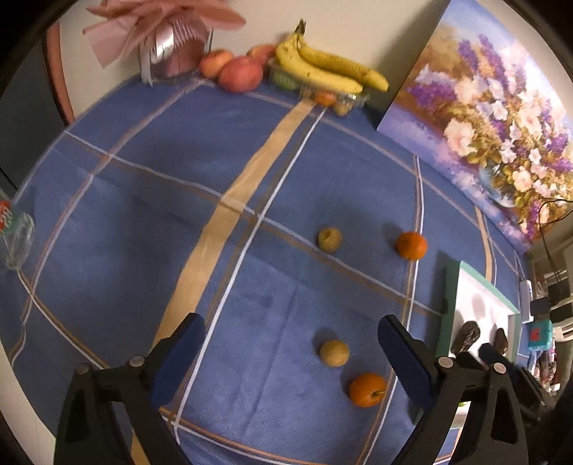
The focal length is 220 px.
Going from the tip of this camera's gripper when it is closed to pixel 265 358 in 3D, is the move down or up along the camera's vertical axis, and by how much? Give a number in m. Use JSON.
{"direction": "down", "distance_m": 0.058}

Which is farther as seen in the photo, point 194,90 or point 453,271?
point 194,90

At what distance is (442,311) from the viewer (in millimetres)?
236

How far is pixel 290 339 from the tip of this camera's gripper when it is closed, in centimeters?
7.1

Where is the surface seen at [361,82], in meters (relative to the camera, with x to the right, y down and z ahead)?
(0.126, -0.299, 0.286)

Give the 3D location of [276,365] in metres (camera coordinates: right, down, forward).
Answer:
(-0.012, 0.100, 0.175)

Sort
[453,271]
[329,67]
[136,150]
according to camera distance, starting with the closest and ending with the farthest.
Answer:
[136,150]
[453,271]
[329,67]

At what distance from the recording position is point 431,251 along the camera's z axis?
0.877 feet

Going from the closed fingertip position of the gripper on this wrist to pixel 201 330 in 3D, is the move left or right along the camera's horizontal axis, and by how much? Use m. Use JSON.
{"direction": "left", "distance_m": 0.045}

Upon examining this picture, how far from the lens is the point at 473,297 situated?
26.3 centimetres

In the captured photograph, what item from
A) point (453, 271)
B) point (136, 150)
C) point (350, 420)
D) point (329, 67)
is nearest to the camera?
point (350, 420)

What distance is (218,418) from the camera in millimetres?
143

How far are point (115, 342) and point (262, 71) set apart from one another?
0.435 metres

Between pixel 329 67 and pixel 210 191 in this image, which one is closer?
pixel 210 191

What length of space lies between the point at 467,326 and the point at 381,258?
16.7cm

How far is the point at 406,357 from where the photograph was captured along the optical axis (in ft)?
0.244

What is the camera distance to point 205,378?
15.5 centimetres

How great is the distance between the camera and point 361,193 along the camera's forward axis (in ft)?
0.880

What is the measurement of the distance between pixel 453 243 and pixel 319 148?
0.260 metres

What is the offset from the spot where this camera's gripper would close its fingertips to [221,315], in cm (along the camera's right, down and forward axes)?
(-5.9, 2.1, 4.8)

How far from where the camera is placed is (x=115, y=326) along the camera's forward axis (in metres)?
0.146

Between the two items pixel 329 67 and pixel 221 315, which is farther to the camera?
pixel 329 67

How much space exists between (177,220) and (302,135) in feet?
0.678

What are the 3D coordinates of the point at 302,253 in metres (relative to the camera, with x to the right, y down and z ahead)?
(0.012, 0.001, 0.218)

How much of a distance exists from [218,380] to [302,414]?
0.268 feet

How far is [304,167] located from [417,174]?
219 millimetres

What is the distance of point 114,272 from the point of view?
0.533 ft
